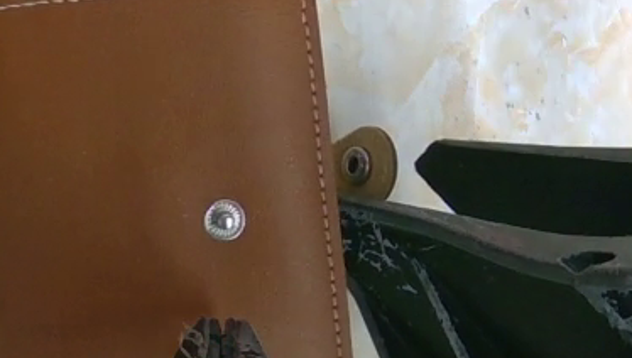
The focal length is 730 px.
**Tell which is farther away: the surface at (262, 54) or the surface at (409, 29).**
The surface at (409, 29)

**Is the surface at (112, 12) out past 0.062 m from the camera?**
Yes

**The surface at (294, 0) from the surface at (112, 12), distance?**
0.04 m

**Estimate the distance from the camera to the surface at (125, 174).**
0.15 m

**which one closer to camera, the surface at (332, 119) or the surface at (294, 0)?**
The surface at (294, 0)

